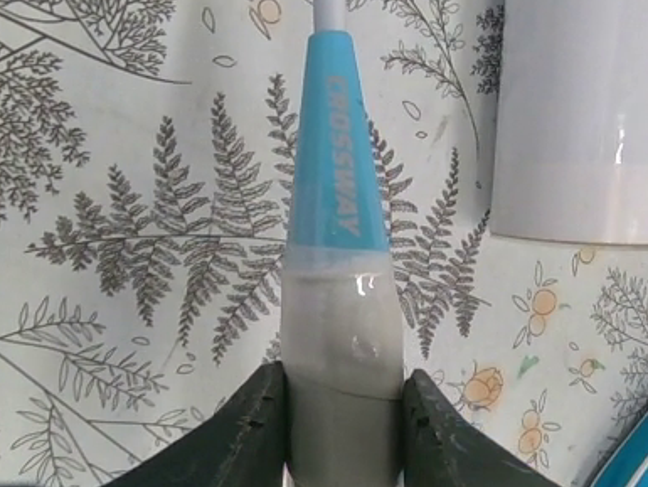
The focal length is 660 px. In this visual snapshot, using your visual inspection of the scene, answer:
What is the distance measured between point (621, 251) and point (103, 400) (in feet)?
0.722

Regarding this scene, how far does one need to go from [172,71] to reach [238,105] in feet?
0.070

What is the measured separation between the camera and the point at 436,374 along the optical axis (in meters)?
0.248

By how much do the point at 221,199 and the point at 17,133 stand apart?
0.192ft

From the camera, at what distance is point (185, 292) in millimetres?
204

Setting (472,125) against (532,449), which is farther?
(532,449)

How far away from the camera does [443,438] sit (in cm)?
9.6

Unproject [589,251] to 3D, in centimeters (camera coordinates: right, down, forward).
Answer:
(11.3, 0.4, 27.5)

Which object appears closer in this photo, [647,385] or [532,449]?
[532,449]

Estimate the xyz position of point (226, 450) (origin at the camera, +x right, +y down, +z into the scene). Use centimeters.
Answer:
(-1.4, 3.0, 9.2)

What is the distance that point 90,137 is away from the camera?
189mm

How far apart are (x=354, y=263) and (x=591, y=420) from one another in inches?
8.24

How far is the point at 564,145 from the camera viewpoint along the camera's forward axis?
0.194 metres

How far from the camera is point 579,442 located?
28.6cm

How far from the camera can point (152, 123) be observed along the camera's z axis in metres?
0.196

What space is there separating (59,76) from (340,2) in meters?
0.088

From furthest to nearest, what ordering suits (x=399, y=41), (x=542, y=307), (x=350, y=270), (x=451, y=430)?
1. (x=542, y=307)
2. (x=399, y=41)
3. (x=350, y=270)
4. (x=451, y=430)

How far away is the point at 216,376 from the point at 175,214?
53mm

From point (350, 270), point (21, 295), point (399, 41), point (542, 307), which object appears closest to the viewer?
point (350, 270)

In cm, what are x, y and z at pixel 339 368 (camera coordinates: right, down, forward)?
(0.3, 2.5, 12.9)

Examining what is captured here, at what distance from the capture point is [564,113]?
0.193 metres

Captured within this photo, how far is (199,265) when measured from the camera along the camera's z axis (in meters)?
0.205

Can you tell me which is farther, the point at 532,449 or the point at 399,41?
the point at 532,449
